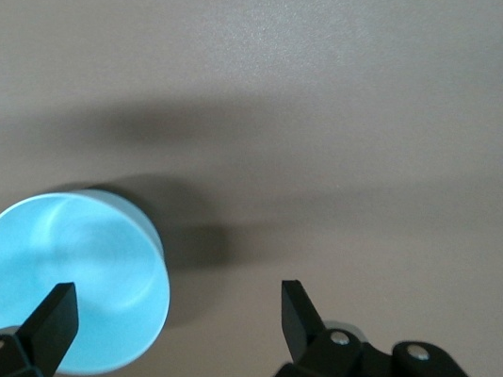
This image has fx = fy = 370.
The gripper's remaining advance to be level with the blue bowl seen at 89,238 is 0.099 metres.
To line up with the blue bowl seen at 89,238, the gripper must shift left.
